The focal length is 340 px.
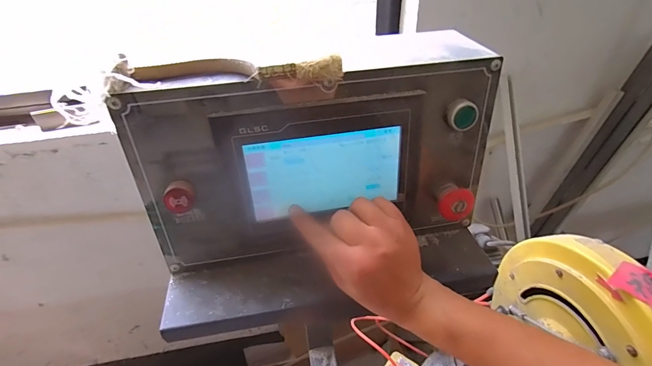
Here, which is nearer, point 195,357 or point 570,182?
point 570,182

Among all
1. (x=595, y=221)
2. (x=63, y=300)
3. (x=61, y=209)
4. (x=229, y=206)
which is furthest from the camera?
(x=595, y=221)

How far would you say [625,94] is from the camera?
84.4 cm

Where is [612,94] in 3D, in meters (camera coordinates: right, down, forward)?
(0.701, -0.217, 0.851)

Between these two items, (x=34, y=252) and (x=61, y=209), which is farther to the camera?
(x=34, y=252)

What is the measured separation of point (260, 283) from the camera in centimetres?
37.3

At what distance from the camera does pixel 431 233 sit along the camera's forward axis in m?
0.424

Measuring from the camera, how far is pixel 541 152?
940 millimetres

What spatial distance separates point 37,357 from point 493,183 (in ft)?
5.114

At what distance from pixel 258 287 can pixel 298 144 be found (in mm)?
162

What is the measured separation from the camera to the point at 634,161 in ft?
3.007

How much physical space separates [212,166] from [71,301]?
102.2 cm

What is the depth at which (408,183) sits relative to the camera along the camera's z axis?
1.221 feet

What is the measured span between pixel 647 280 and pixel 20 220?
1.152 meters

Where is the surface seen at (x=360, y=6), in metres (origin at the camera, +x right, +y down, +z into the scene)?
(0.075, -0.390, 0.765)

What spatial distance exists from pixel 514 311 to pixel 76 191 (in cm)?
91.9

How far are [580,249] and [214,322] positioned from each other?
45.0 cm

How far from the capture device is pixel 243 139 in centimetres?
31.5

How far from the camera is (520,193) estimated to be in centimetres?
84.2

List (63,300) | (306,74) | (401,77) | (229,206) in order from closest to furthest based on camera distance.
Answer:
1. (306,74)
2. (401,77)
3. (229,206)
4. (63,300)

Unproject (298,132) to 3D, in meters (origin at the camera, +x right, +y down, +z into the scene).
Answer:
(-0.026, -0.047, 0.323)

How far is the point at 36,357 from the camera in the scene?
3.663ft

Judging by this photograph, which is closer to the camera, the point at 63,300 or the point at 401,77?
the point at 401,77
